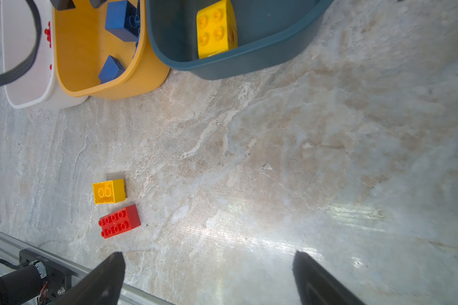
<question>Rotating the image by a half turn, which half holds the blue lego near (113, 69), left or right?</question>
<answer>right</answer>
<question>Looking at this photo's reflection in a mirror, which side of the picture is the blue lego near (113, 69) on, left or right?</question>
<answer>right</answer>
